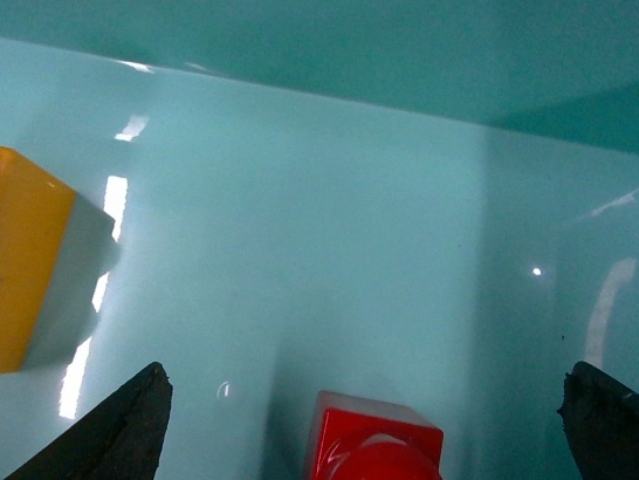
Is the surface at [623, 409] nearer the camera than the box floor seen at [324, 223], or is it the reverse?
the surface at [623, 409]

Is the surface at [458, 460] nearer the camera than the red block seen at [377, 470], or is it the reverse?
the red block seen at [377, 470]

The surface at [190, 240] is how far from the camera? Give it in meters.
0.162 meters

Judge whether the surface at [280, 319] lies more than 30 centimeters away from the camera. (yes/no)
no

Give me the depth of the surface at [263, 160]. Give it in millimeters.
168 millimeters

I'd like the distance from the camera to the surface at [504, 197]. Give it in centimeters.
17.0 centimeters

